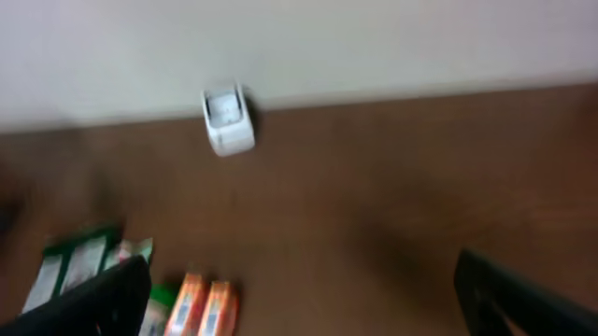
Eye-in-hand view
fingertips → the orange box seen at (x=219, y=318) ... 0.36 m
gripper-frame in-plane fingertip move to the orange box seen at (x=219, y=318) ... left by 0.10 m / down by 0.28 m
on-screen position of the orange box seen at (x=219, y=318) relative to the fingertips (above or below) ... below
